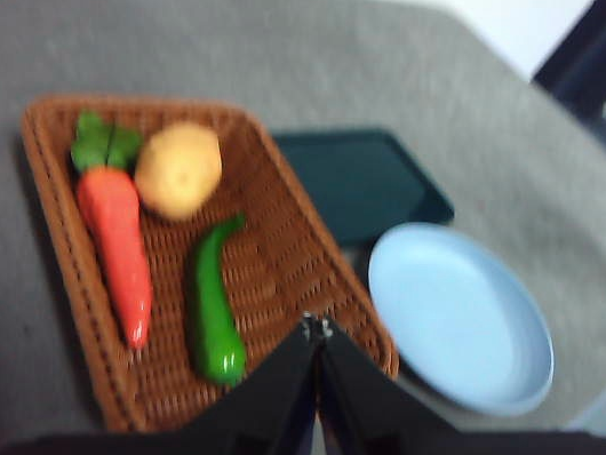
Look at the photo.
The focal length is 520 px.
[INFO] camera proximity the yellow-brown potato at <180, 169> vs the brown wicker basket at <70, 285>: The brown wicker basket
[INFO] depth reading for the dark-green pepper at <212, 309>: 14 inches
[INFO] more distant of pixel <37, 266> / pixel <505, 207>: Pixel <505, 207>
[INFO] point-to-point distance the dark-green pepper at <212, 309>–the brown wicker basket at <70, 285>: 3 inches
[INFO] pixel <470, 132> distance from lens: 30 inches
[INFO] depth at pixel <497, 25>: 46 inches
